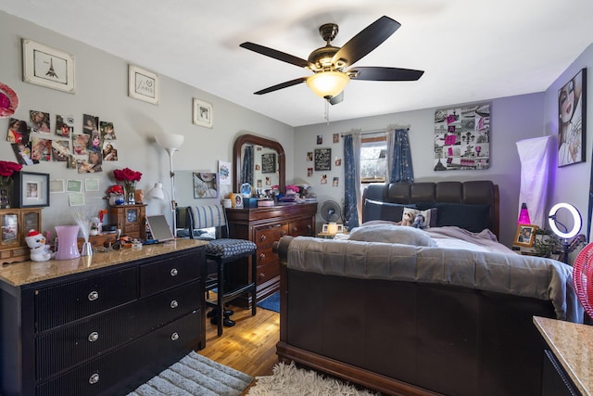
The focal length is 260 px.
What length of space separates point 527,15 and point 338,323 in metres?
2.29

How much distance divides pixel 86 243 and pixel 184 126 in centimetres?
149

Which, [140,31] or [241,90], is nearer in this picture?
[140,31]

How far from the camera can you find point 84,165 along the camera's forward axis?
6.65 ft

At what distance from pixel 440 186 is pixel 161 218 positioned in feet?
10.7

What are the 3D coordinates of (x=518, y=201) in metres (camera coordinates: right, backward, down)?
(2.68, -3.20, 0.04)

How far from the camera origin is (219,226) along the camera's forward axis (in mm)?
2979

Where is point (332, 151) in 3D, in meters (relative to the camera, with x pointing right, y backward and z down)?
(0.59, -4.38, -0.77)

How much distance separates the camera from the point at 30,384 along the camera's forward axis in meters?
1.25

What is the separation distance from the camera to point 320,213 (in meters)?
4.41

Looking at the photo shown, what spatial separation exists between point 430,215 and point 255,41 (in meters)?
2.62

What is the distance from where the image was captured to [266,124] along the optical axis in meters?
4.01

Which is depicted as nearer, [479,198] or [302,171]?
[479,198]

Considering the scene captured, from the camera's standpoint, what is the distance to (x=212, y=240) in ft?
9.00

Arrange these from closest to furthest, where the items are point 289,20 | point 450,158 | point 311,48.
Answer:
1. point 289,20
2. point 311,48
3. point 450,158

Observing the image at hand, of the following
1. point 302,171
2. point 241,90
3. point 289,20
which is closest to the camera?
point 289,20

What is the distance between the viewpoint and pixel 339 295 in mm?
1617

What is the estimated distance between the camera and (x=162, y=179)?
101 inches

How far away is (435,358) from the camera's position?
4.55 ft

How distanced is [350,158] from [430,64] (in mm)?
1938

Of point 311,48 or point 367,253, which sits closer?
point 367,253

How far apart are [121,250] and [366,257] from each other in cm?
167

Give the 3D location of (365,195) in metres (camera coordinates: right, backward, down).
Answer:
(1.02, -3.93, -0.04)
